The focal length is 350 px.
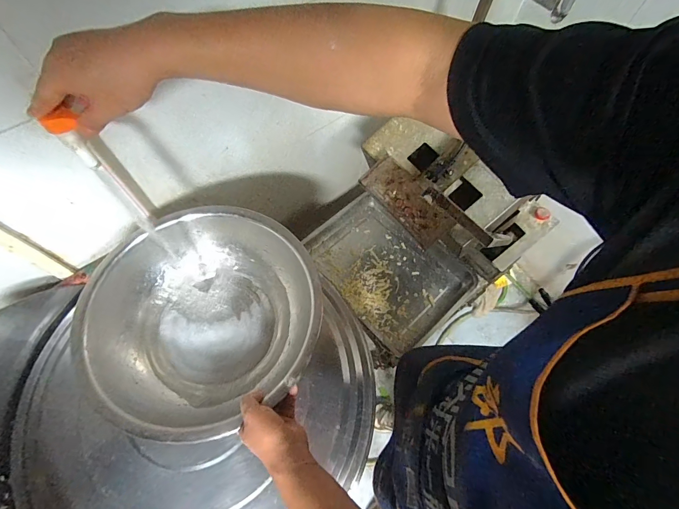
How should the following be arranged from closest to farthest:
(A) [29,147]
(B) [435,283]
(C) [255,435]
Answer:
(C) [255,435], (A) [29,147], (B) [435,283]

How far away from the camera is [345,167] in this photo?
3.616ft

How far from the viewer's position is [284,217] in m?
1.110

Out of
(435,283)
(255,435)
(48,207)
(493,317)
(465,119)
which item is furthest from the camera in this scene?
(493,317)

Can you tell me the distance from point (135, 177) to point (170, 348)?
322 mm

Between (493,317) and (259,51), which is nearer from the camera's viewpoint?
(259,51)

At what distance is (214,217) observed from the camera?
2.142 ft

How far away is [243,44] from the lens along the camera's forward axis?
0.984ft

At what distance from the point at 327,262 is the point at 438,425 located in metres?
0.650

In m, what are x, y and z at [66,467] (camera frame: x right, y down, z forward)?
(-0.445, 0.348, 0.566)

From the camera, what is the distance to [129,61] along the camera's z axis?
0.302 meters

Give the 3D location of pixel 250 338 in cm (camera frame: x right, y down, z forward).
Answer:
(-16.7, 16.0, 65.6)

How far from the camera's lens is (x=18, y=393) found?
63.6cm

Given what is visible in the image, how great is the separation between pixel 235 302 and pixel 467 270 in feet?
2.303

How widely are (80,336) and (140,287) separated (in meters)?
0.137

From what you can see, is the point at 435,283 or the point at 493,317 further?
the point at 493,317

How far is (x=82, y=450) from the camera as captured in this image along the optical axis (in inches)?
22.62

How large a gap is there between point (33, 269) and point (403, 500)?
751 mm

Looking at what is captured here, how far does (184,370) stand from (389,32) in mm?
604

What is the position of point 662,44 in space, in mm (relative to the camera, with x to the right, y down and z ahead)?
(197, -128, 211)

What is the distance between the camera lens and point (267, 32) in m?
0.298

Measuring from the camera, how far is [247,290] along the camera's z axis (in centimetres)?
69.6

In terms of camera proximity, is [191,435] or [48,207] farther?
[48,207]
